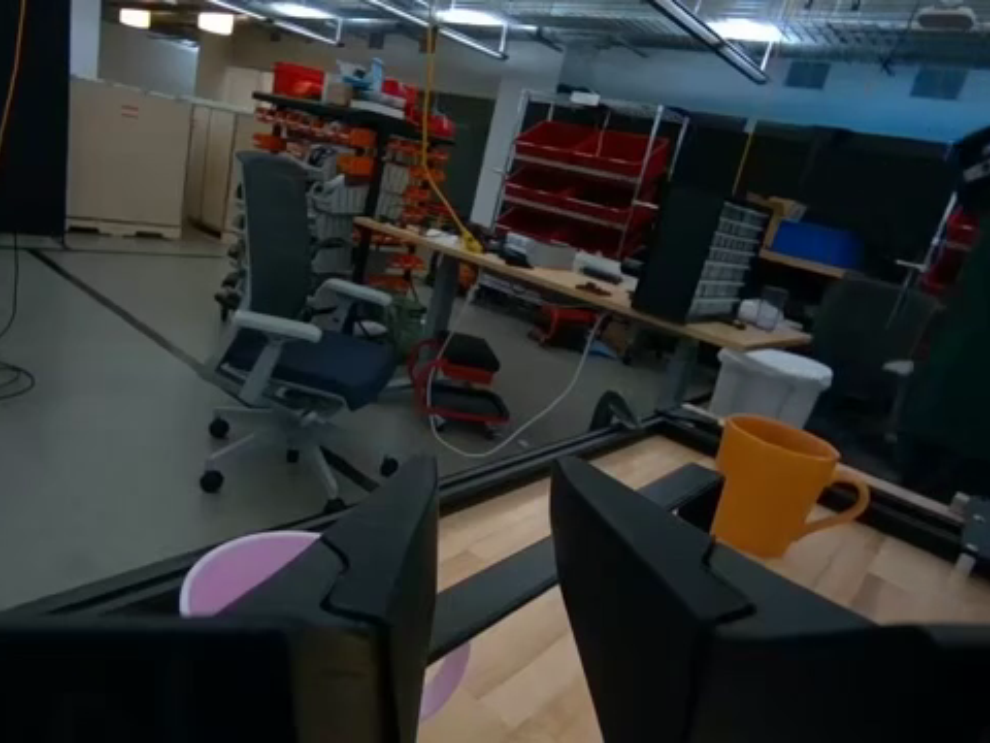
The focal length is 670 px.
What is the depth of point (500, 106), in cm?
497.9
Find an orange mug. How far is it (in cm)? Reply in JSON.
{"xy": [780, 481], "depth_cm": 53.6}
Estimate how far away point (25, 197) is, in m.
3.922
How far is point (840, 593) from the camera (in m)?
0.499
